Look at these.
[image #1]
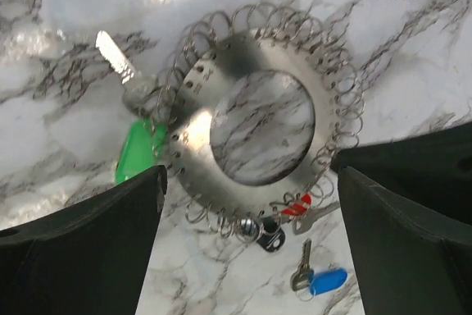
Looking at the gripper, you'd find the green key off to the left in this shot.
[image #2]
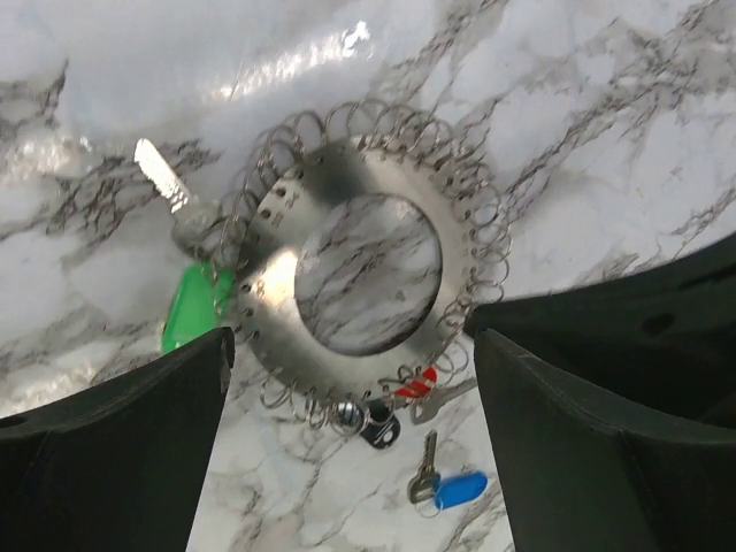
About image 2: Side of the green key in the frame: left.
